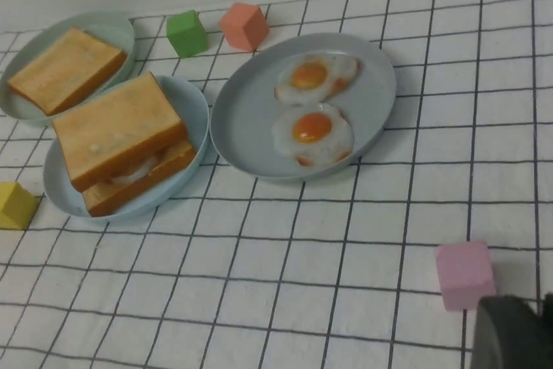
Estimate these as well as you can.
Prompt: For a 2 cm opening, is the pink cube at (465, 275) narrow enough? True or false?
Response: false

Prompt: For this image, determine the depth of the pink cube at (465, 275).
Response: 39.2 cm

